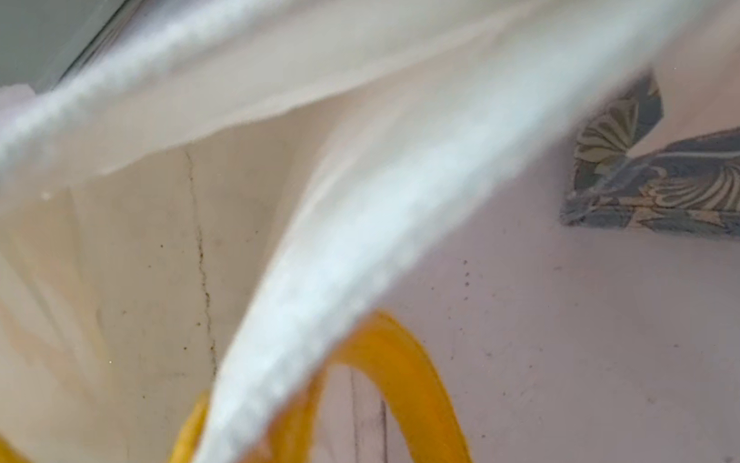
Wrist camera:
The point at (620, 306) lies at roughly 36.0 cm from the camera.
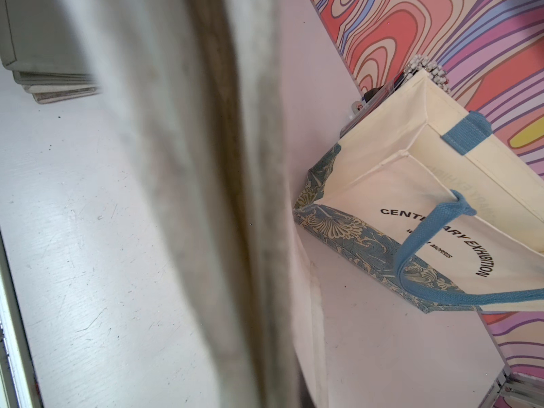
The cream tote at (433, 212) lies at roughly 22.4 cm from the camera.
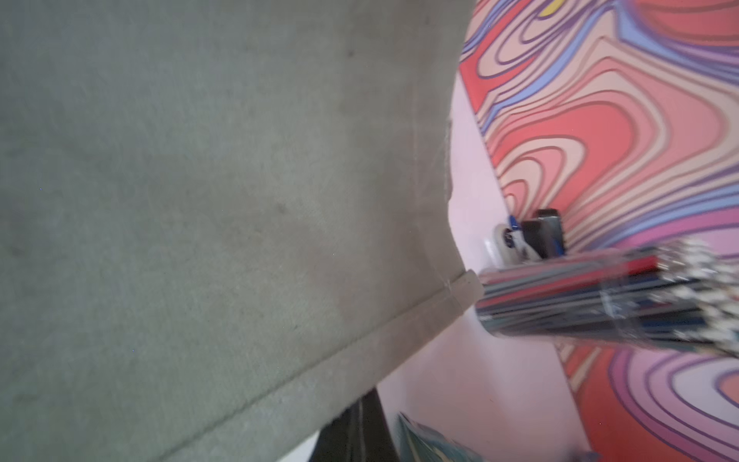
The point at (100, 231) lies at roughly 6.8 cm from the camera.
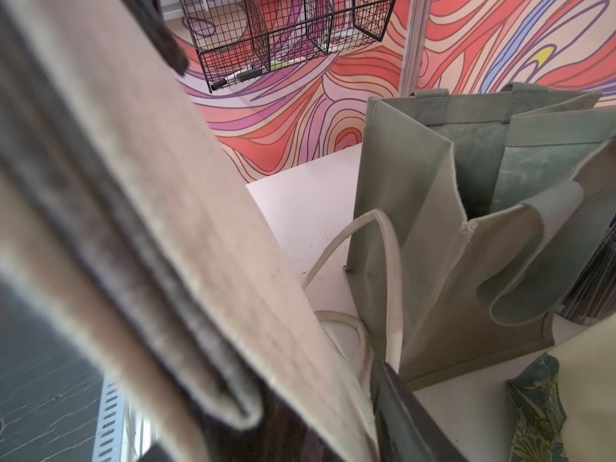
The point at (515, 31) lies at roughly 50.4 cm from the camera.
